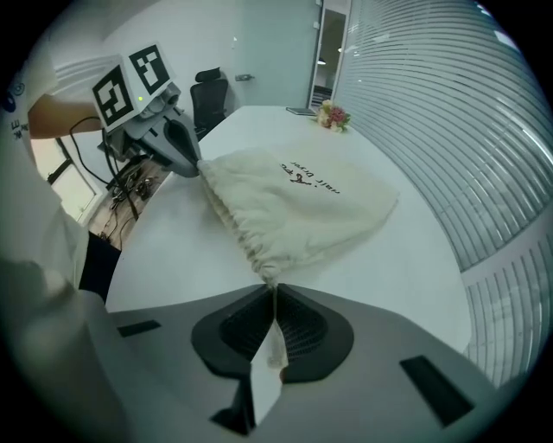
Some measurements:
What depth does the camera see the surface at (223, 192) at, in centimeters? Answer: 15.7 centimeters
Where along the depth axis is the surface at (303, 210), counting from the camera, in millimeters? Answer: 153 millimeters
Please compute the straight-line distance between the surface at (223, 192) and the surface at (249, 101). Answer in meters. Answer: 1.928 meters
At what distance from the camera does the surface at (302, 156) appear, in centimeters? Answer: 26.4 centimeters
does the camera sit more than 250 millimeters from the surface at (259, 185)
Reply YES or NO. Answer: NO
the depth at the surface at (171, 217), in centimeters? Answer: 15.3 centimeters
